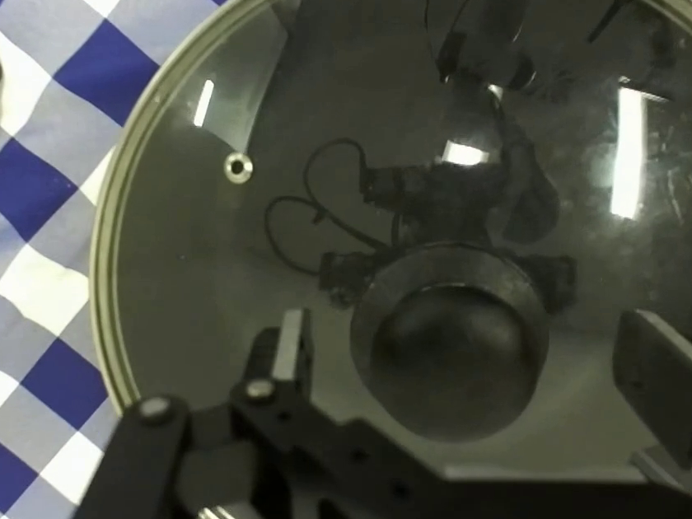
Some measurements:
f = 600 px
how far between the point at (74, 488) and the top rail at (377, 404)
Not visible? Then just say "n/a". n/a
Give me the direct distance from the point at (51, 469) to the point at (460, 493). about 34.8 centimetres
